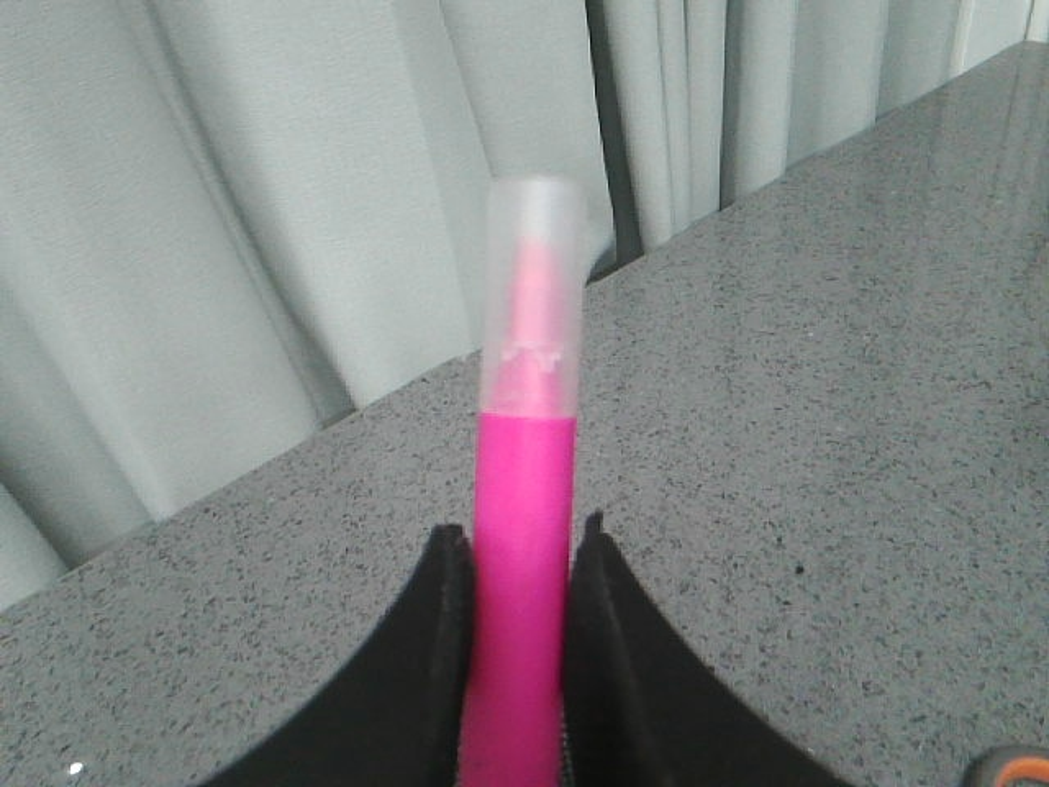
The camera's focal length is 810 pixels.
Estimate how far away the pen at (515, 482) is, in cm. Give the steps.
Real span ≈ 1.3 cm
Endpoints: (476, 480), (573, 485)
Span in pixels = √((573 - 476)² + (485 - 480)²) = 97 px
Distance from the camera = focal length · real span / span in pixels = 810 · 1.3 / 97 = 10.9 cm
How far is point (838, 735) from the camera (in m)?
0.271
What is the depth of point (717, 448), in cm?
38.6
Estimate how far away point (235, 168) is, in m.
0.373
